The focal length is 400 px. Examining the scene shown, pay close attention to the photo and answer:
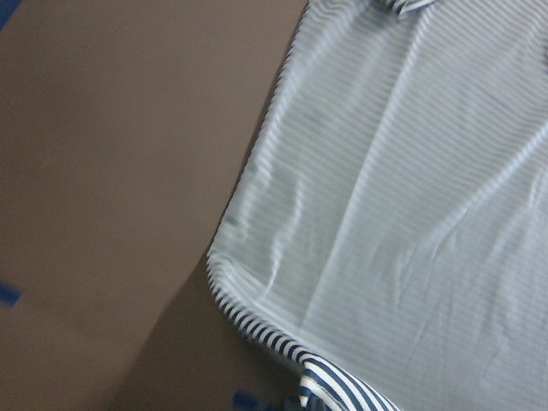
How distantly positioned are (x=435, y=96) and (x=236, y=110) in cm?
17.2

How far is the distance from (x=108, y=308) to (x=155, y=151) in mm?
106

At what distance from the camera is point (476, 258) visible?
0.325 meters

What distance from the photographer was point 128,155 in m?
0.263

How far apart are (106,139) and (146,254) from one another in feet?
0.261

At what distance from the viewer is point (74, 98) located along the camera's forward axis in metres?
0.258

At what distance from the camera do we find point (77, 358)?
24.3 cm

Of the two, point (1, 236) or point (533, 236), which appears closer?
point (1, 236)

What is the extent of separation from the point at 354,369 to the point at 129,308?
0.162 meters

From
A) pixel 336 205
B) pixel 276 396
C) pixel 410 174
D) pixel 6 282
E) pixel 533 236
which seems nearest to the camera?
pixel 6 282

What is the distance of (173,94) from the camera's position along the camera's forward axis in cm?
27.6

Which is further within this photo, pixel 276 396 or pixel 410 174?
pixel 410 174

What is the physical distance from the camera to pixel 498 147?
0.345 metres

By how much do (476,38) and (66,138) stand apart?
344 millimetres

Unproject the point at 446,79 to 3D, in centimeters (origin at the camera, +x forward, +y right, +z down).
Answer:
(34.0, 14.7, -11.0)

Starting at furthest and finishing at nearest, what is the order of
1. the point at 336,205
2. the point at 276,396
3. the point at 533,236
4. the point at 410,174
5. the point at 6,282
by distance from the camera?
the point at 533,236 → the point at 410,174 → the point at 336,205 → the point at 276,396 → the point at 6,282

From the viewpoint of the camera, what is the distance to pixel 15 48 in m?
0.252

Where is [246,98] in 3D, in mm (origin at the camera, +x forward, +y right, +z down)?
(290, -21, -80)

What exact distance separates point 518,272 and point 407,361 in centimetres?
12.6

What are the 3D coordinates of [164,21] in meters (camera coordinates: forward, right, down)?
(0.280, -0.077, -0.131)

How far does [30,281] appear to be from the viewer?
0.241 m

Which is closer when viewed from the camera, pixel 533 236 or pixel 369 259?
pixel 369 259

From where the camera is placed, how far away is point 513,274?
0.331 metres
